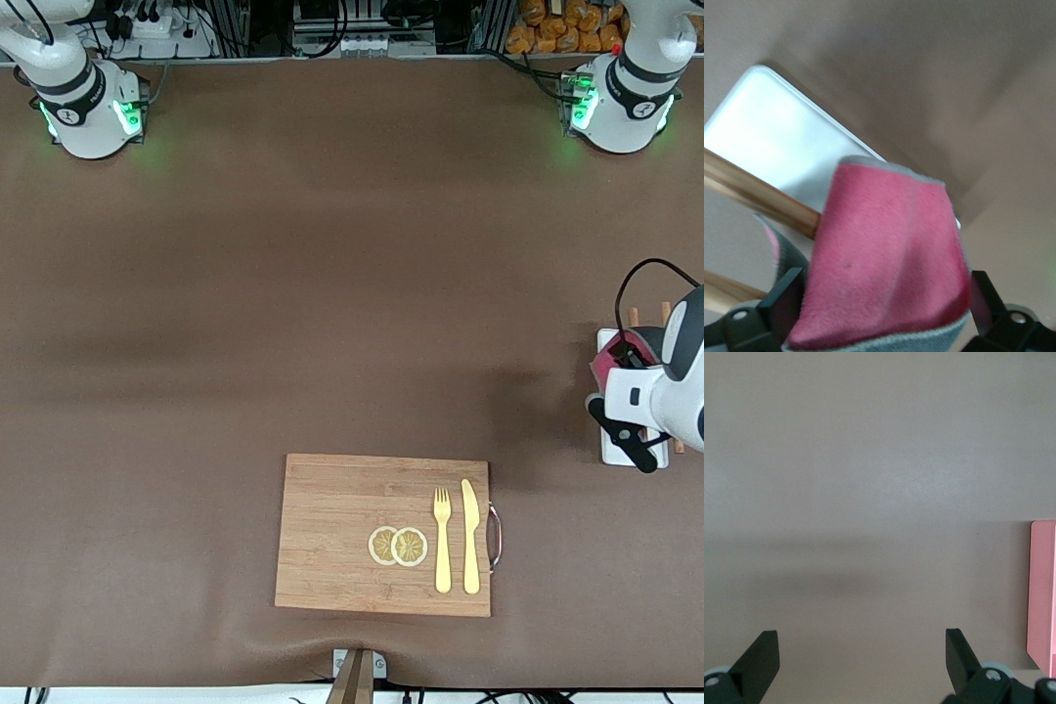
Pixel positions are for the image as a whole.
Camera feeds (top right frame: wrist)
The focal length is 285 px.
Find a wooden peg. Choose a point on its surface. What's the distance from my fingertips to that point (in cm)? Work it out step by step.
Where the fingertips would meet: at (889, 286), depth ≈ 16.4 cm
Wooden peg: at (736, 183), depth ≈ 12.7 cm
Ahead = object depth - fingertip depth = 12.7 - 16.4 = -3.7 cm
Right of the fingertips ≈ -6.6 cm
Down from the fingertips ≈ -6.0 cm
Straight-line distance = √(ahead² + right² + down²) = √((-3.7)² + (-6.6)² + (-6.0)²) = 9.7 cm
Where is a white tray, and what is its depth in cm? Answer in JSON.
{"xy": [766, 132], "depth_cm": 21.0}
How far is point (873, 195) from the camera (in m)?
0.149
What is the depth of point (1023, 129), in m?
0.267
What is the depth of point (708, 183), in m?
0.123
